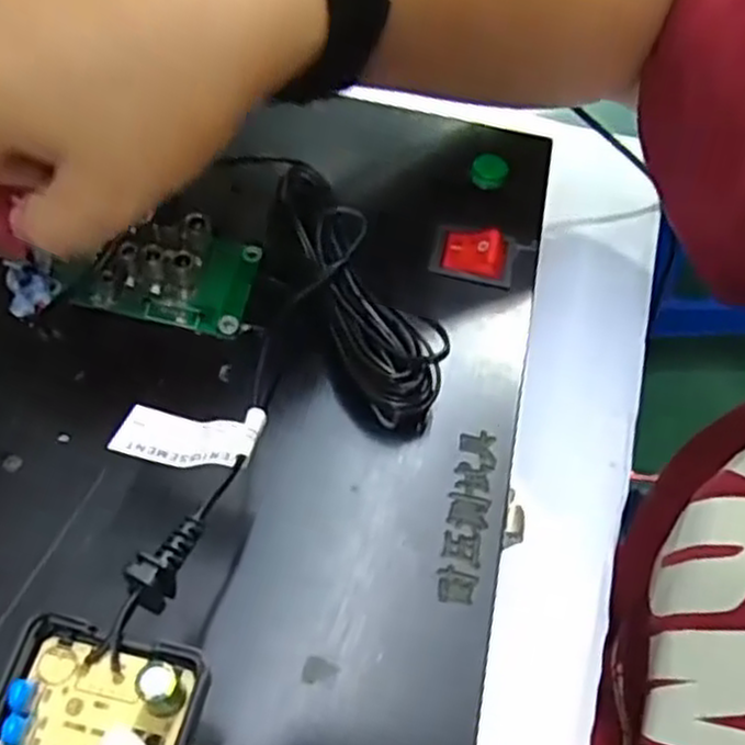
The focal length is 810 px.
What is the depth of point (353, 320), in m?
0.270
